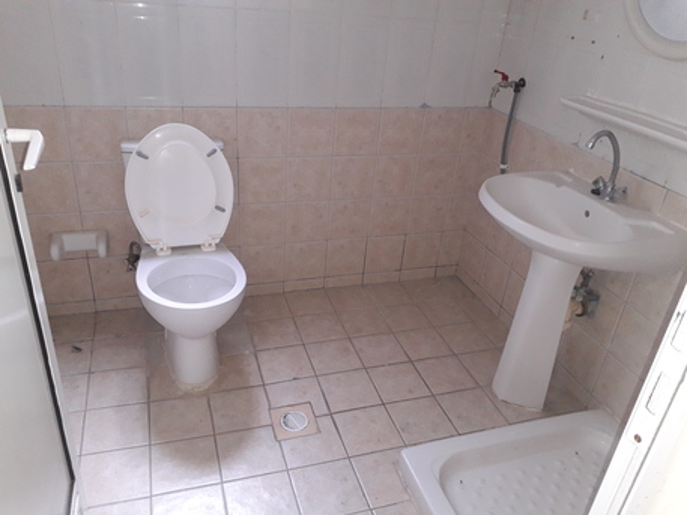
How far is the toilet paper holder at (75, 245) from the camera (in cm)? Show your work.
Opposite edges: (49, 247), (107, 242)
Real size: about 22.6 cm
Size in pixels = sqrt((107 - 49)^2 + (247 - 242)^2) = 58 px
Focal length: about 540 px
Depth = focal length * real size / size in pixels = 540 * 22.6 / 58 = 210.4 cm
